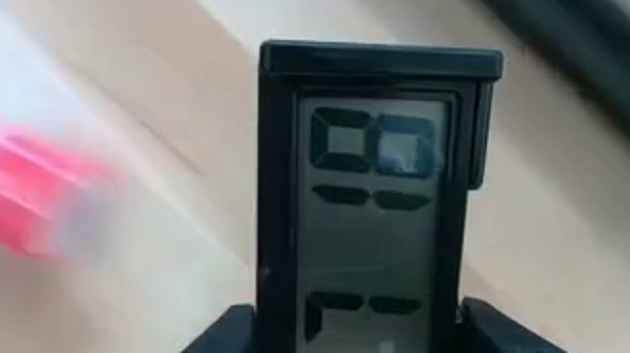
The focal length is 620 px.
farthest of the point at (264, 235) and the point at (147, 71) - the point at (147, 71)
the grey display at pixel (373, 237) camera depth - 10 centimeters
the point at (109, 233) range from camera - 19 centimeters
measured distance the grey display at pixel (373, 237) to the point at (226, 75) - 11 centimeters
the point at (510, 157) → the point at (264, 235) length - 11 centimeters
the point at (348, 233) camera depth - 10 centimeters
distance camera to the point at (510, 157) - 18 centimeters
